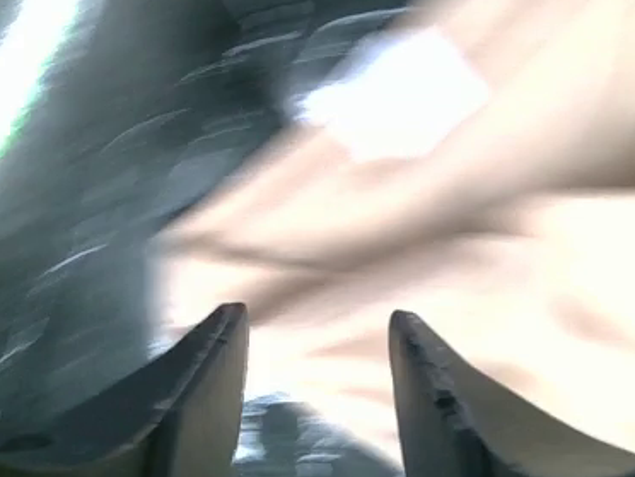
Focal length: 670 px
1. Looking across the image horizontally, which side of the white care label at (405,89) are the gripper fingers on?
left
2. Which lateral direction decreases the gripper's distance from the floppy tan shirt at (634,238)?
right
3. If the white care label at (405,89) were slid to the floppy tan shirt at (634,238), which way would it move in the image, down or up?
down
